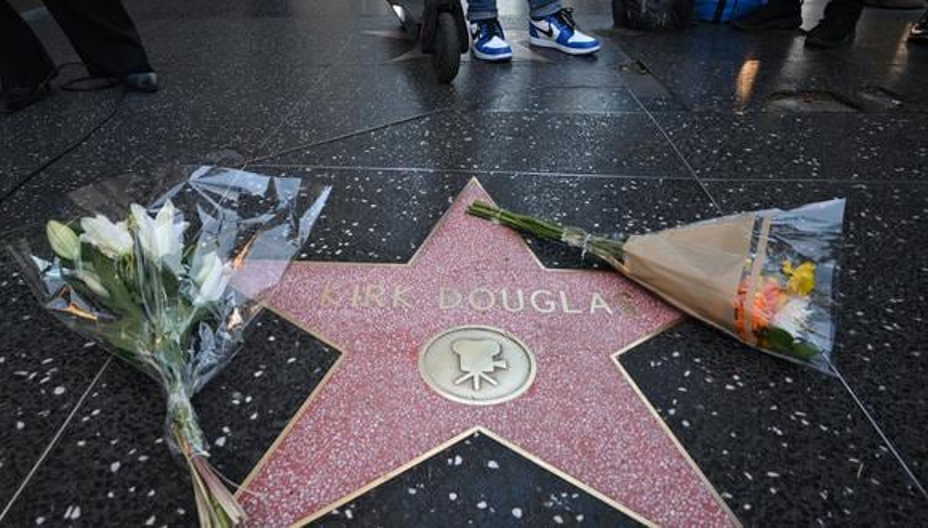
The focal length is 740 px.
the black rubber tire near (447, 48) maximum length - 0.2 m
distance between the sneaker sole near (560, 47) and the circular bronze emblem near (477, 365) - 1.7 m
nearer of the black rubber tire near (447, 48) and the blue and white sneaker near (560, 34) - the black rubber tire
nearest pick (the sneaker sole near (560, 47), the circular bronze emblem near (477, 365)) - the circular bronze emblem
